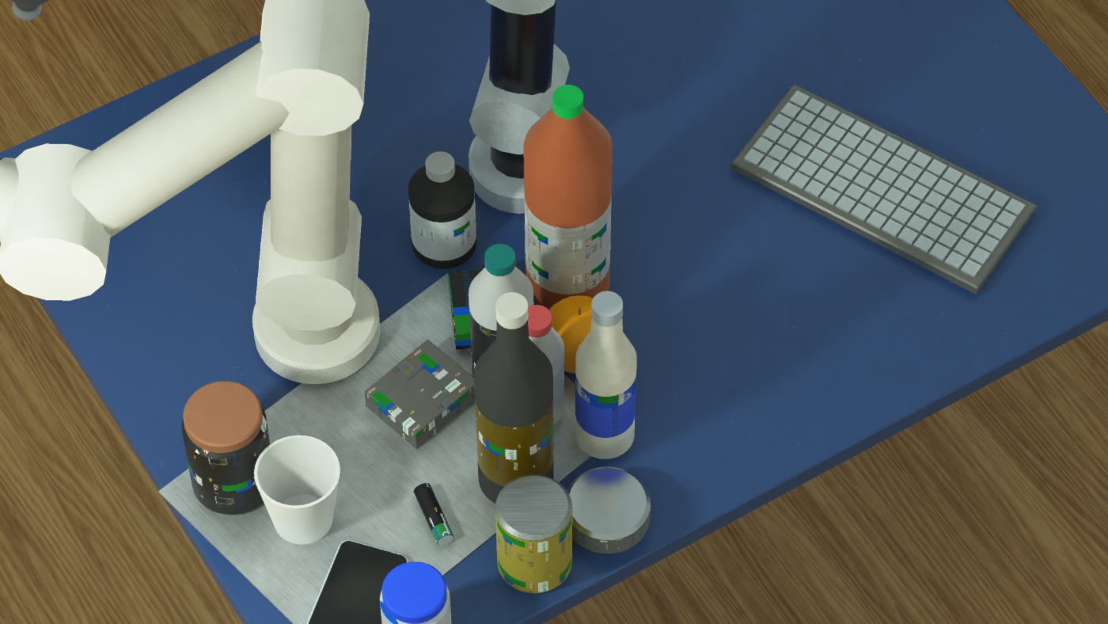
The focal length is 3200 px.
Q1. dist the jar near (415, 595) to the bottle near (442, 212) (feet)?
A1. 1.5 feet

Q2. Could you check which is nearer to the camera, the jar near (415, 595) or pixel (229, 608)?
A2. The jar near (415, 595)

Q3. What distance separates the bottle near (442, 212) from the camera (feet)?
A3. 10.8 feet

